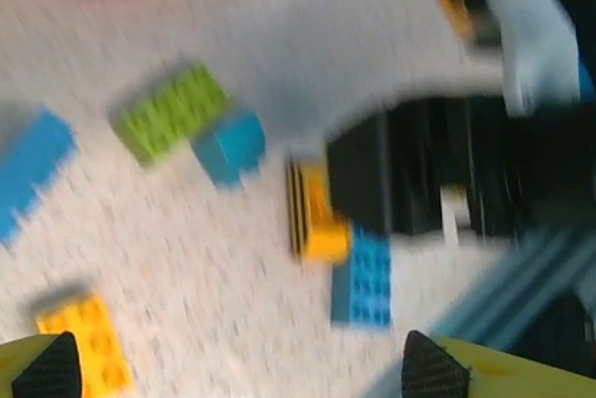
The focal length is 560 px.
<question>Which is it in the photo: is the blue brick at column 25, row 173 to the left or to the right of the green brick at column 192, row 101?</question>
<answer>Left.</answer>
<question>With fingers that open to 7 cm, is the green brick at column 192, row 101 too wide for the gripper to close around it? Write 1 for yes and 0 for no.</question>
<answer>0</answer>
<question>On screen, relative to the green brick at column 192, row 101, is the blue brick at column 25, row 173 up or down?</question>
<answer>Down.</answer>
